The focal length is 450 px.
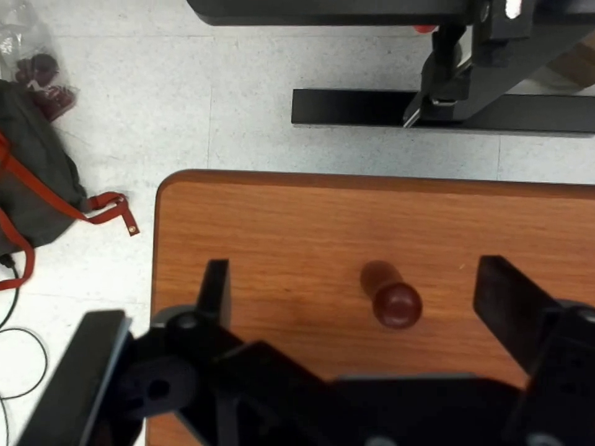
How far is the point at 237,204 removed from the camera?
245mm

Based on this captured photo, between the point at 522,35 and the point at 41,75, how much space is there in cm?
107.9

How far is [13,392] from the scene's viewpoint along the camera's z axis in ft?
3.66

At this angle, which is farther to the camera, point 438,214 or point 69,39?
point 69,39

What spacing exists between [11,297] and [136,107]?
570 mm

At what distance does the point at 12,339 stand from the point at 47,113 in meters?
0.57

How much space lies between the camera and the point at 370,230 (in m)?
0.24

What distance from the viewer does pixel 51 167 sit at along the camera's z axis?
95.6cm

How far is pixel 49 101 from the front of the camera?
1.01 meters

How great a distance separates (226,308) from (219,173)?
127mm

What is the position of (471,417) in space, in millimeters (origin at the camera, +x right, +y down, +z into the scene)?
(32, 36, 86)

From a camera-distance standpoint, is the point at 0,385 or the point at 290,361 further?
the point at 0,385

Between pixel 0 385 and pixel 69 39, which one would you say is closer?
pixel 69 39

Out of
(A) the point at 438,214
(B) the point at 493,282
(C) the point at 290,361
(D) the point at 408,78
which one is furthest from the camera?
(D) the point at 408,78

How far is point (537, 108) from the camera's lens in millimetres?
898

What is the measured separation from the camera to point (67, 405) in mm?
83

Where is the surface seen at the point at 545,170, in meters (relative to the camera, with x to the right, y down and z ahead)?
(0.498, -0.106, 0.940)

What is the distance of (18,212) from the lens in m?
0.98

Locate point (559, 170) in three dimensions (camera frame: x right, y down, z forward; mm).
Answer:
(525, -105, 936)

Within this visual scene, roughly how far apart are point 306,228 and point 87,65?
3.230 ft

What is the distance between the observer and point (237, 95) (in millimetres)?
994

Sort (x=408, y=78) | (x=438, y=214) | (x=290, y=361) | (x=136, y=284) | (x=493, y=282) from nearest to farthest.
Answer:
1. (x=290, y=361)
2. (x=493, y=282)
3. (x=438, y=214)
4. (x=408, y=78)
5. (x=136, y=284)

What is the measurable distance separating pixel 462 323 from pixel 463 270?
2.7 centimetres
